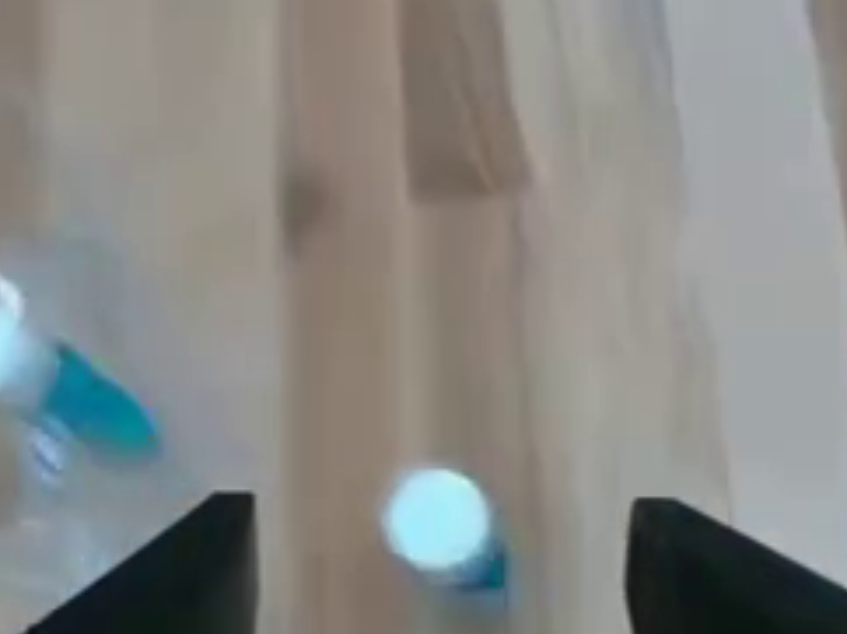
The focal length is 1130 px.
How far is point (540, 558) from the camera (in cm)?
32.4
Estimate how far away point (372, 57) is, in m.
0.383
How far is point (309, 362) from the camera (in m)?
0.355
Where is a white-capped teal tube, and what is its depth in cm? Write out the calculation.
Position in the image: (442, 523)
Endpoints: (428, 579), (475, 485)
Span in the image = sqrt((475 - 428)^2 + (579 - 485)^2) = 105 px
Real span: about 2.4 cm
Distance = focal length * real span / span in the image = 1130 * 2.4 / 105 = 25.8 cm
